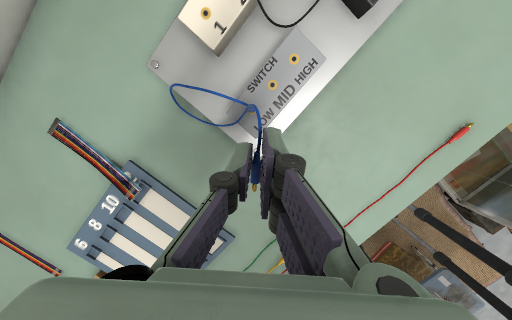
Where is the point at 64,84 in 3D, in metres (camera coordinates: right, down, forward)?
(-0.261, -0.103, 0.250)

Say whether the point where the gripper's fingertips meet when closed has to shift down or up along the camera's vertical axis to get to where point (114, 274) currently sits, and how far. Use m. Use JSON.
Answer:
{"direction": "down", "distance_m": 0.027}

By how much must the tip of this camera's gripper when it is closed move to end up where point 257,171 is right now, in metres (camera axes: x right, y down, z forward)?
(0.001, 0.006, 0.014)

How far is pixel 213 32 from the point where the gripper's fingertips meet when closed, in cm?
16.6

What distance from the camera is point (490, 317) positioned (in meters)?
1.380

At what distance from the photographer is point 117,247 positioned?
31.2 centimetres

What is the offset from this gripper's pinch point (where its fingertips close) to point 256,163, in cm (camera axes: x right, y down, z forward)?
(0.0, 0.0, 1.1)

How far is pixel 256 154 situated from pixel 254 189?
0.033 m

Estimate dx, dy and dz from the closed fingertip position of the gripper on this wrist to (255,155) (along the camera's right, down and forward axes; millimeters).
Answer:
(-1, -6, 9)

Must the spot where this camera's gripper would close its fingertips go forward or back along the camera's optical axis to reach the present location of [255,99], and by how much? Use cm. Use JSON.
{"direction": "forward", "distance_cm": 8.8}

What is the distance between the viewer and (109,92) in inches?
9.90

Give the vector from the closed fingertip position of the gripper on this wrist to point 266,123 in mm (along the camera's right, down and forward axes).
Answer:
(13, -48, 95)

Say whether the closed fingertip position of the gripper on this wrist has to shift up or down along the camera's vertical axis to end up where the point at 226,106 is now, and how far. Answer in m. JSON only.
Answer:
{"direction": "up", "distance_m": 0.076}

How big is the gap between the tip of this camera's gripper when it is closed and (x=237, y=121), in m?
0.101

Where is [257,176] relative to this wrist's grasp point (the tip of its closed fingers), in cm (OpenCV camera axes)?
(0.1, 1.0, 1.6)

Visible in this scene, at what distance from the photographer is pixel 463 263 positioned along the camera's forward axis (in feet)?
4.104

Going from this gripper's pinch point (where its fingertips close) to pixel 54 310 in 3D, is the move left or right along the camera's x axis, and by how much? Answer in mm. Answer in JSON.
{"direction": "left", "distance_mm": 33}

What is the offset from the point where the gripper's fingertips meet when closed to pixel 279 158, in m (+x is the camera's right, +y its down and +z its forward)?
(0.011, -0.004, -0.042)
